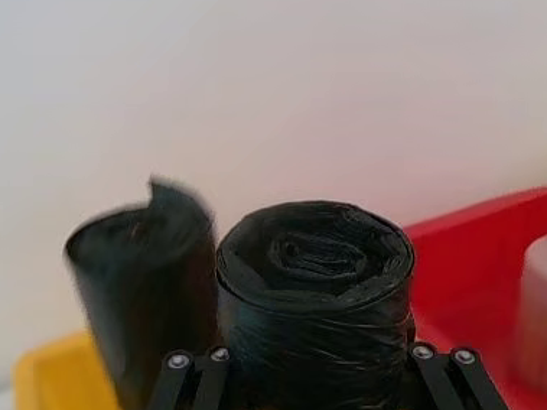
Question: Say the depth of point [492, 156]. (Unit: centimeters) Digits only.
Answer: 45.6

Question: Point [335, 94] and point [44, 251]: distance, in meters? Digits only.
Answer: 0.201

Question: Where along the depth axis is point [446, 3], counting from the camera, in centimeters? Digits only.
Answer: 38.2

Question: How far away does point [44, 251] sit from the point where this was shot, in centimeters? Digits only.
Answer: 33.2

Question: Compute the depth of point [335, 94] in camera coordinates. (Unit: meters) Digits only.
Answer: 0.370

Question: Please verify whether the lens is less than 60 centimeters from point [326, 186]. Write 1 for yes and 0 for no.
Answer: 1

